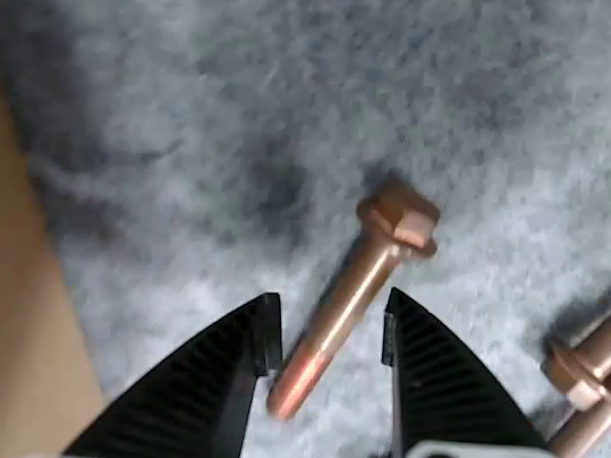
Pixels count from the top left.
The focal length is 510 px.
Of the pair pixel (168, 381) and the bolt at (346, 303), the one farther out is the bolt at (346, 303).
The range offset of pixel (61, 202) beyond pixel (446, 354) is 3.1cm.
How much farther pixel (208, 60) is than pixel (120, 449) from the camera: 3.8cm.
